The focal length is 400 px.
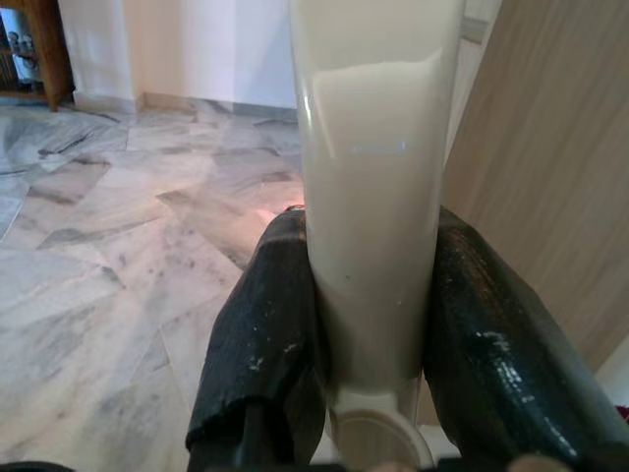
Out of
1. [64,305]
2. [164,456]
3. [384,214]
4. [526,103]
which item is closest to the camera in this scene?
[384,214]

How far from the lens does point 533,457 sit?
6.1 cm

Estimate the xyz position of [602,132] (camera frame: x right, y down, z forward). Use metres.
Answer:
(0.394, -0.137, 0.547)

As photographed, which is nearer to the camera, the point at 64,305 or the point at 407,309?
the point at 407,309

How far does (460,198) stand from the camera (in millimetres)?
601

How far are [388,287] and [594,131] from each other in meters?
0.627

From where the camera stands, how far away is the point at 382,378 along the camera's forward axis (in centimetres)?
6.7

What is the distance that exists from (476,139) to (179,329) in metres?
0.850

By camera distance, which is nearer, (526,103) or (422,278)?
(422,278)

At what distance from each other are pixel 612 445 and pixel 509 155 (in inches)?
21.84

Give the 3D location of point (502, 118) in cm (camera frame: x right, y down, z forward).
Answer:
(25.2, -15.3, 53.6)

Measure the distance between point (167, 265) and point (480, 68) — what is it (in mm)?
1049

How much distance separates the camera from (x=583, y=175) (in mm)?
580

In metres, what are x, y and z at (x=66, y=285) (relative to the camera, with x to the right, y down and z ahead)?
(-0.705, 0.151, 1.122)

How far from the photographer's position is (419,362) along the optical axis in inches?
2.70

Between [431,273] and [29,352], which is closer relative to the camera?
[431,273]

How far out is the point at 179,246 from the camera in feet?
4.366

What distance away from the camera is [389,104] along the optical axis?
5.7cm

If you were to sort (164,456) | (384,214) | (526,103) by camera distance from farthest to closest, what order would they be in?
(164,456) → (526,103) → (384,214)

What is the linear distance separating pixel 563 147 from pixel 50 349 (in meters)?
1.122

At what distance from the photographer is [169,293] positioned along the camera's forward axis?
1.147m

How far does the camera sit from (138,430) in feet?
2.679

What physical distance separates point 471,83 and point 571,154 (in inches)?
7.27
